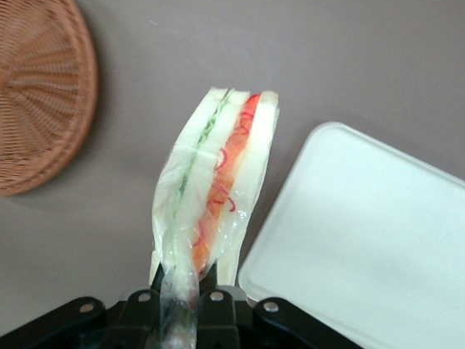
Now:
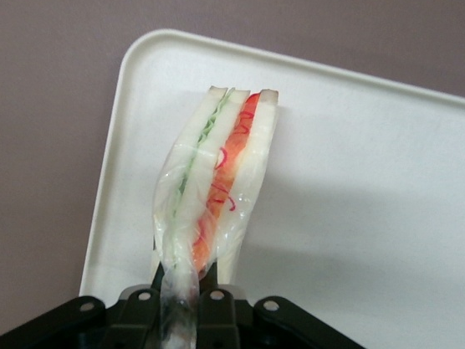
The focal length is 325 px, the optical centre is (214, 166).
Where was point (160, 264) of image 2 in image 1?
on the gripper
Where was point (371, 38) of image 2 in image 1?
[448, 148]
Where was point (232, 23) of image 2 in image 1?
[374, 123]
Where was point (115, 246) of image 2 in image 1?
[273, 232]
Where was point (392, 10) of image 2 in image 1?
[464, 135]
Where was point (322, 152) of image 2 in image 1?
[404, 204]
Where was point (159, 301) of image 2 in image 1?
on the gripper
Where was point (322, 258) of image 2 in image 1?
[389, 261]
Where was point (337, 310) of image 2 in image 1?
[389, 292]
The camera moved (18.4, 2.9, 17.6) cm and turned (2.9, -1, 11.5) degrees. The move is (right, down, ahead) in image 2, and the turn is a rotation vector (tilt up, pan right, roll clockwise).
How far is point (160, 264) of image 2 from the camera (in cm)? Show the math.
In image 1: it moves with the camera, so can't triangulate
Estimated depth ≈ 14.4 cm
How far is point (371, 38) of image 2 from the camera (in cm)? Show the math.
In image 1: (448, 148)
Lens distortion: small
Without the rotation = (448, 148) rotated by (-2.9, 1, -11.5) degrees = (449, 117)
Parallax in y = 117 − 38 = 79 px
Pixels from centre = 117 − 166 = -49 px
Depth = (focal length × move down − pixels from centre × move ahead) ÷ parallax = (325 × 2.9 − (-49) × 17.6) ÷ 79 = (942.5 − (-862.4)) ÷ 79 = 1804.9 ÷ 79 = 22.8 cm
